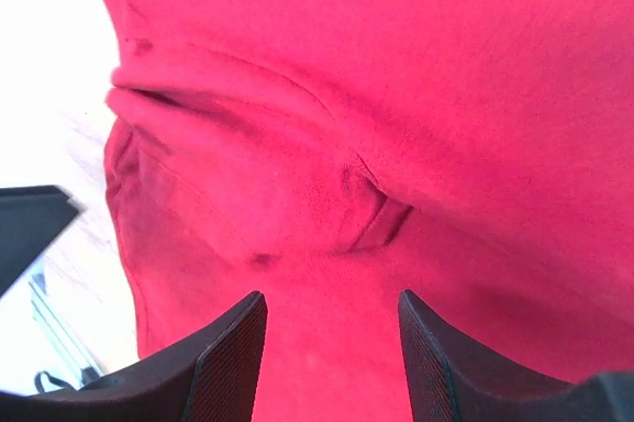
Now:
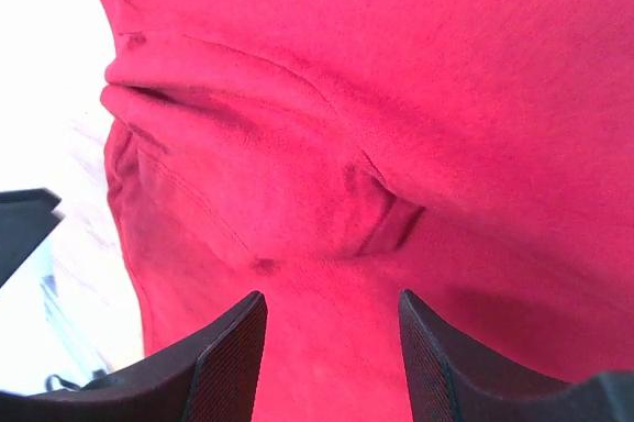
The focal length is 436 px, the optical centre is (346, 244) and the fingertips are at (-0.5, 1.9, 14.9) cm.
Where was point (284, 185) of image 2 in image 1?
[284, 185]
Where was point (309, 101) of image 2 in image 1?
[309, 108]
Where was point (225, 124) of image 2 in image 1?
[228, 128]
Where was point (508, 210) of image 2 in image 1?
[486, 209]
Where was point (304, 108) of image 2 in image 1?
[304, 114]
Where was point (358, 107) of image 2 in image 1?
[354, 114]
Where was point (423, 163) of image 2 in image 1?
[412, 166]
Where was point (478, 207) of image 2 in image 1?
[460, 206]
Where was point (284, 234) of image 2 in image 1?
[281, 231]
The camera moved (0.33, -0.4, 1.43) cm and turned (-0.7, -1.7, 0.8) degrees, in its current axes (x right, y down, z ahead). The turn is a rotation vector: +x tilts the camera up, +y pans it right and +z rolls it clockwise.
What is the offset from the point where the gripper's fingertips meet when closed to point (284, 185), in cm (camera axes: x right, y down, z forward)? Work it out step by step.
Match in image 1: (284, 185)
Lens distortion: small
Corrected for the turn = (284, 185) rotated by (0.7, 1.7, -0.8) degrees = (296, 181)
Disparity in x = 296 − 284 = 12 px
Pixels from centre = 296 − 346 = -50 px
Depth = (focal length × move right − pixels from centre × move ahead) / disparity = (436 × 0.33 − (-50) × 1.43) / 12 = (143.88 − (-71.5)) / 12 = 215.38 / 12 = 17.9 cm
Right of the camera = (x − centre x) × depth / focal length = (284 − 346) × 17.9 / 436 = -2.5 cm
Down from the camera = (y − centre y) × depth / focal length = (185 − 244) × 17.9 / 436 = -2.4 cm
Offset = (right, down, depth) − fingertips = (-2.5, -2.4, 17.9) − (-0.5, 1.9, 14.9) = (-2.0, -4.3, 3.0) cm
Between the fingers? no
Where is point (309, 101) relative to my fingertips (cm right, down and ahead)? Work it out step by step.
Match in image 1: (309, 108)
Lens distortion: small
Corrected for the turn = (309, 108) rotated by (0.7, 1.7, -0.8) degrees = (320, 103)
Disparity in x = 320 − 309 = 11 px
Pixels from centre = 320 − 346 = -26 px
Depth = (focal length × move right − pixels from centre × move ahead) / disparity = (436 × 0.33 − (-26) × 1.43) / 11 = (143.88 − (-37.18)) / 11 = 181.06 / 11 = 16.5 cm
Right of the camera = (x − centre x) × depth / focal length = (309 − 346) × 16.5 / 436 = -1.4 cm
Down from the camera = (y − centre y) × depth / focal length = (101 − 244) × 16.5 / 436 = -5.4 cm
Offset = (right, down, depth) − fingertips = (-1.4, -5.4, 16.5) − (-0.5, 1.9, 14.9) = (-0.9, -7.3, 1.6) cm
Between the fingers? no
